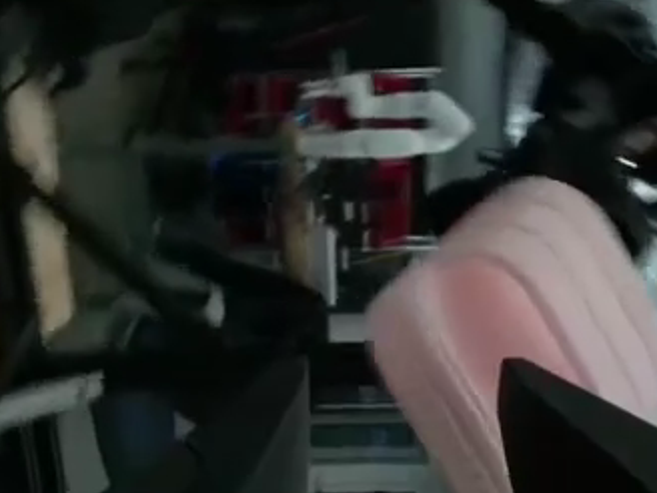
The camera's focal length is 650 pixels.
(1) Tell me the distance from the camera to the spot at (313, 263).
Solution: around 2728 millimetres
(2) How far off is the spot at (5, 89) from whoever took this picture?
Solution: around 635 millimetres
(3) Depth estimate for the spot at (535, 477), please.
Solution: around 88 millimetres
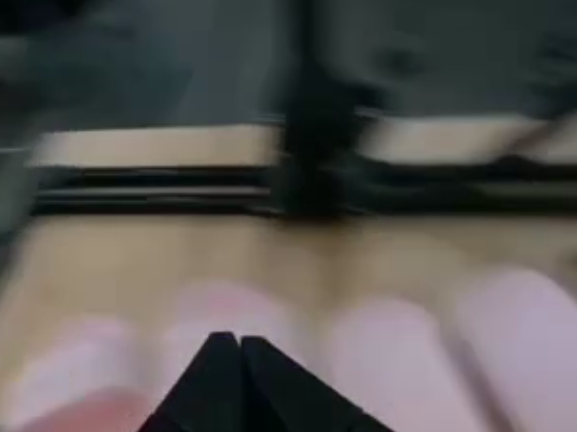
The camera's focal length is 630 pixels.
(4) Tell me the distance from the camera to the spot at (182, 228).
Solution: around 759 millimetres
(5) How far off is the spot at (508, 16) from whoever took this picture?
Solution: around 2832 millimetres
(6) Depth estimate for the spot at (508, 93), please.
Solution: around 2427 millimetres
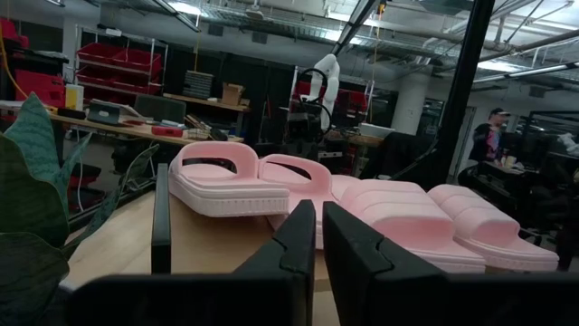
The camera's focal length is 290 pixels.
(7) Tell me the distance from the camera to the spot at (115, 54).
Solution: around 4732 millimetres
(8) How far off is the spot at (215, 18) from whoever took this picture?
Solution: around 4978 millimetres
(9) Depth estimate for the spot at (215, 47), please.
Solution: around 5062 millimetres
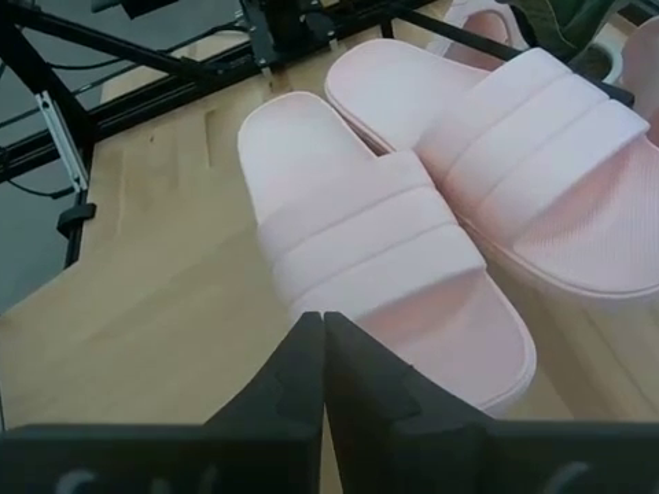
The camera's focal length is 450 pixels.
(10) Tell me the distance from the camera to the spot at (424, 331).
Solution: around 191 millimetres
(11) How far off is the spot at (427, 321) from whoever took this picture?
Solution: around 191 millimetres
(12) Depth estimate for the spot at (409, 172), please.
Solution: around 211 millimetres
